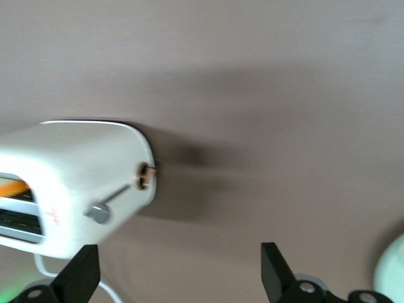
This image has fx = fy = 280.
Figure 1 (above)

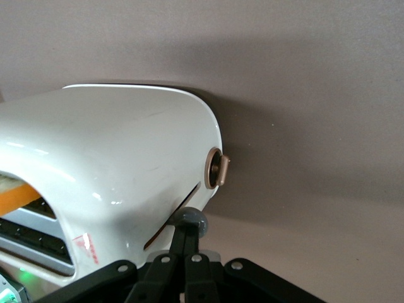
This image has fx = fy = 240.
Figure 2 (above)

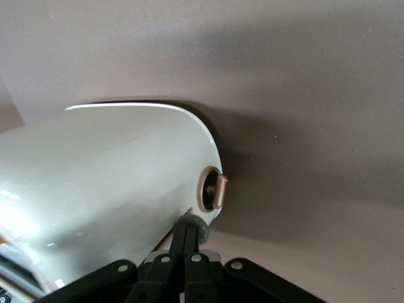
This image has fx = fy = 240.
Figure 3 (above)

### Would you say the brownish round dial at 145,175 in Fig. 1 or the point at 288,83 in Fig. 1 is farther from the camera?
The brownish round dial at 145,175 in Fig. 1 lies farther out.

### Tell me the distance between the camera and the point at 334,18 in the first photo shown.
The camera is 11 in from the point at 334,18 in the first photo shown.

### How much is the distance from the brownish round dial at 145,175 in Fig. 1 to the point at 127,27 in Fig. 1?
Best guess: 8 in.

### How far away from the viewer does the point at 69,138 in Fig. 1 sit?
Roughly 13 in from the viewpoint.

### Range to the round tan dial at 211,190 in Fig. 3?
Roughly 8 in from the viewpoint.

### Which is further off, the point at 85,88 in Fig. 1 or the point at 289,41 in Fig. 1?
The point at 85,88 in Fig. 1 is farther.

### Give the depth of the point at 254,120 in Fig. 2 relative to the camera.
About 10 in.

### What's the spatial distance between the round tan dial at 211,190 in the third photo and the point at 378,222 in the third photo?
Best guess: 6 in.

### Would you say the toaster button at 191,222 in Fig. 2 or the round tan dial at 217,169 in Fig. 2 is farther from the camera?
I'd go with the round tan dial.

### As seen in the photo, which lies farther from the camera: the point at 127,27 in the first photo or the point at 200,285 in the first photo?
the point at 200,285 in the first photo

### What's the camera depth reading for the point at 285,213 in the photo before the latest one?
About 11 in.

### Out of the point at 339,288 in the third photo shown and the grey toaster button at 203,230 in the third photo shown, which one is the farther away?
The point at 339,288 in the third photo shown, it's more distant.

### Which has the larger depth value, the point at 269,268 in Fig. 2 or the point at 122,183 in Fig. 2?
The point at 269,268 in Fig. 2 is more distant.

